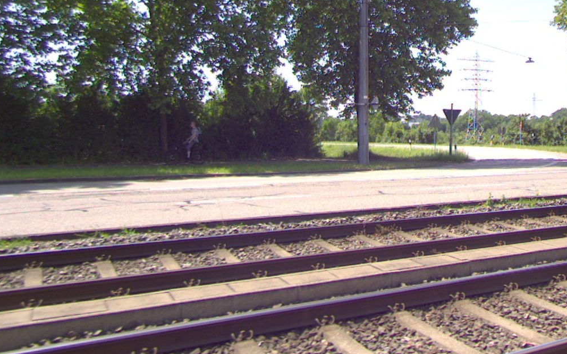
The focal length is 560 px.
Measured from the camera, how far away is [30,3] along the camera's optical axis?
28353 millimetres

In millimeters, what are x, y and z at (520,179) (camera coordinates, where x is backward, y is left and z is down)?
(-15076, -6689, 99)

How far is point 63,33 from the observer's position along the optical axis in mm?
24582

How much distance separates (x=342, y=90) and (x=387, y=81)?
2495 mm

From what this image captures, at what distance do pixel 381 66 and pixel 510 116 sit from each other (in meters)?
45.8

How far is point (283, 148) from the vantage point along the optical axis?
1230 inches

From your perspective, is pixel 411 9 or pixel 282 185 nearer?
pixel 282 185

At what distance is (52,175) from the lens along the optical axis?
58.0 ft

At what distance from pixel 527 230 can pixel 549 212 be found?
2.33m

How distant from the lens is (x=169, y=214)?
9.42 m

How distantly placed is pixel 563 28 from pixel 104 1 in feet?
99.1

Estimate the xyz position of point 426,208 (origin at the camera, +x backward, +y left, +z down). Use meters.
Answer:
(-9.44, -2.46, 0.54)

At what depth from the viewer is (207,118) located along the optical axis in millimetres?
30686

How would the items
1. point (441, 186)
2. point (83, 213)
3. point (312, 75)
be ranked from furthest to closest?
point (312, 75) → point (441, 186) → point (83, 213)

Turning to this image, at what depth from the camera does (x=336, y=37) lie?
2803cm

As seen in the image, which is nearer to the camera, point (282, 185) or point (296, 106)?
point (282, 185)

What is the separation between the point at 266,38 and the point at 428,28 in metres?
8.69

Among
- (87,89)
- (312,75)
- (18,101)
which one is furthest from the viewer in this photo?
(312,75)

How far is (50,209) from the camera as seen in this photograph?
10.5 m

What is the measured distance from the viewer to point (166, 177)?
17.7 meters

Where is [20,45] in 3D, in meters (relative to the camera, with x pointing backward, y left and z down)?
(-23.97, 10.45, -5.14)

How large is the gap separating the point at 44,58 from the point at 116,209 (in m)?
17.1
